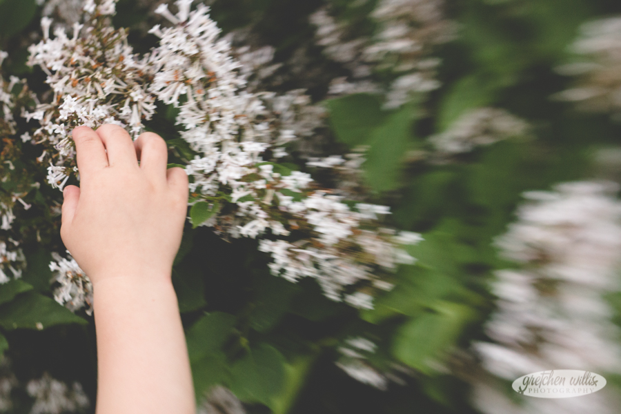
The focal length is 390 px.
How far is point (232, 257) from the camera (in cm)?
28.3
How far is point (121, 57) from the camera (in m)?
0.23
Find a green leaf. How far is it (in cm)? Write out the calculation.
Location: (388, 150)
Edges: (375, 190), (406, 105)
Size in pixels = √((406 - 375)² + (190 - 105)²) = 90 px
Real size ≈ 5.1 cm
Depth = focal length · real size / size in pixels = 390 · 5.1 / 90 = 22.1 cm
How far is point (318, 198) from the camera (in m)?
0.21
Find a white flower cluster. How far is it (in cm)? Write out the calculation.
Location: (477, 131)
Edges: (431, 144), (524, 121)
Size in pixels = √((524 - 431)² + (144 - 121)²) = 96 px
Real size ≈ 5.8 cm
Depth = focal length · real size / size in pixels = 390 · 5.8 / 96 = 23.6 cm
